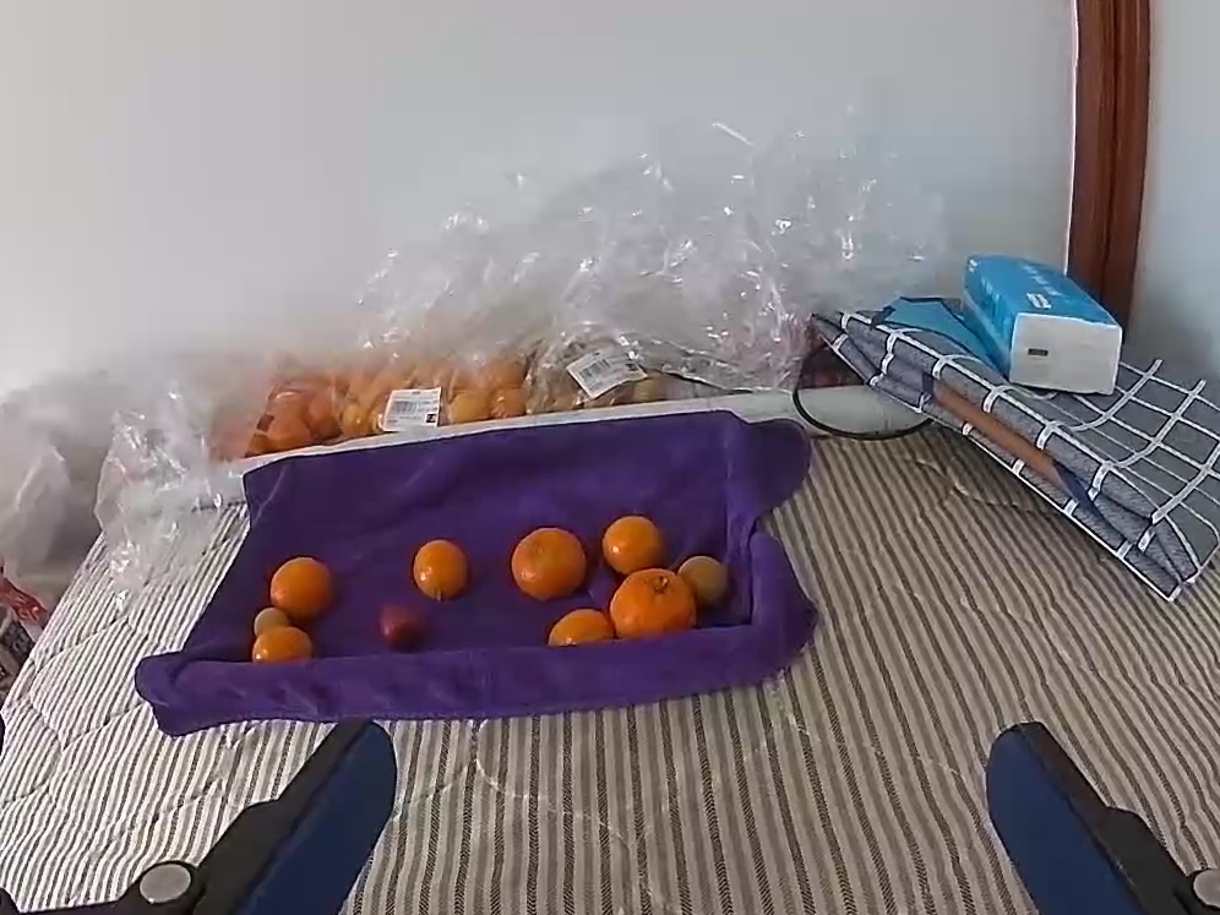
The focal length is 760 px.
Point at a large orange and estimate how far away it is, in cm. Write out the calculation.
Location: (550, 565)
Endpoints: (511, 563), (586, 563)
Size in pixels = 586 − 511 = 75 px
Actual size ≈ 4.2 cm
Distance = focal length × actual size / size in pixels = 760 × 4.2 / 75 = 42.6 cm
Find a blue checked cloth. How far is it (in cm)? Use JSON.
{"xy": [1163, 461], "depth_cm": 44.9}
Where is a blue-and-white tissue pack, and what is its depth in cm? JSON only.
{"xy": [1046, 333], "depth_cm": 48.3}
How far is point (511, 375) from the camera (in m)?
0.590
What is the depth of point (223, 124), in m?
0.506
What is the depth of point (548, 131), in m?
0.562
